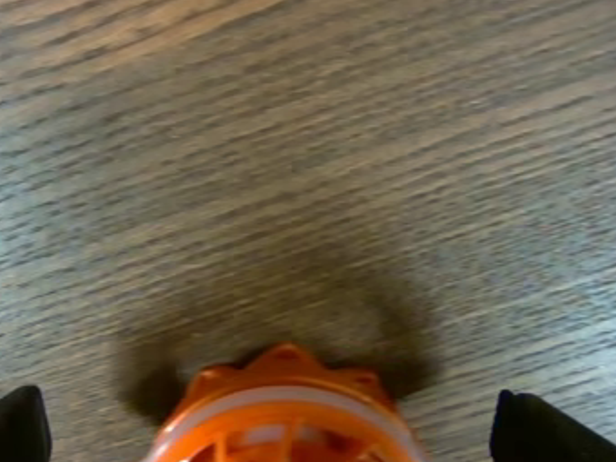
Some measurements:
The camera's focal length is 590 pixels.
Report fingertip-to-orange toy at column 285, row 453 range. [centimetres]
approximately 1.0cm

